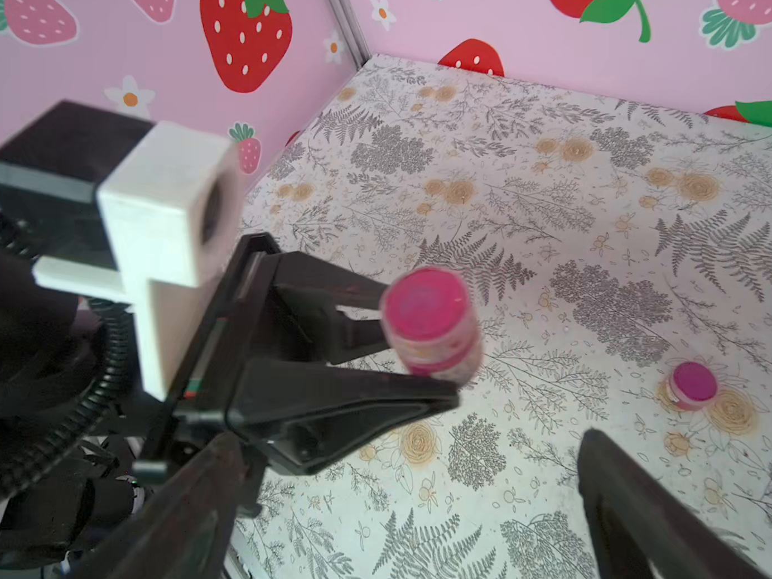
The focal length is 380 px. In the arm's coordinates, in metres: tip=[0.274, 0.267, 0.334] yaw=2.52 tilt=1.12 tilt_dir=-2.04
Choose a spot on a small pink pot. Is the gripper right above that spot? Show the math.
Small pink pot: pixel (691, 385)
Spot straight below the gripper: (509, 519)
Gap right in the image ≈ 0.171 m
Gap up in the image ≈ 0.088 m
Image right, in the arm's axes = (cos(yaw), sin(yaw)) = (cos(2.52), sin(2.52)) = (-0.813, 0.582)
Image up, in the arm's axes = (-sin(yaw), cos(yaw)) = (-0.582, -0.813)
Move = gap right × image right + gap up × image up = 0.171 × (-0.813, 0.582) + 0.088 × (-0.582, -0.813) = (-0.190, 0.028) m
Goal = tip + move = (0.274, 0.267) + (-0.190, 0.028) = (0.084, 0.295) m
Distance to move = √((-0.190)² + 0.028²) = 0.192 m
Lined up (within 0.02 m)? 0.192 ≥ 0.02, so no
